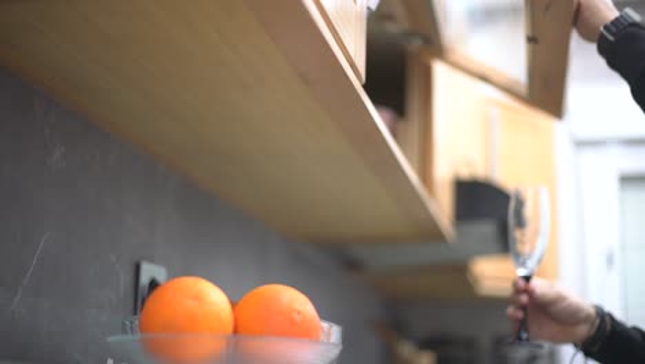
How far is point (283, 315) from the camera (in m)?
0.705
